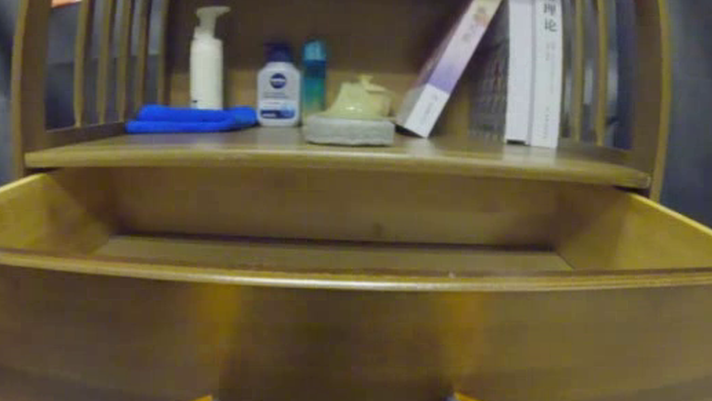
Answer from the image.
Based on this photo, what's the distance between the point at (490, 374) and the point at (211, 255) (cm)? Leave out the unit.
31.9

Based on this photo, what's the distance between the point at (484, 185) and the point at (398, 177) (cm)? Leave out the unit.
8.7

Find the depth of the point at (112, 7). Measure in cm. Leave out the unit.
41.3

In this picture, how far from the camera is the point at (490, 374) (cm)? Leave out the unit.
13.4

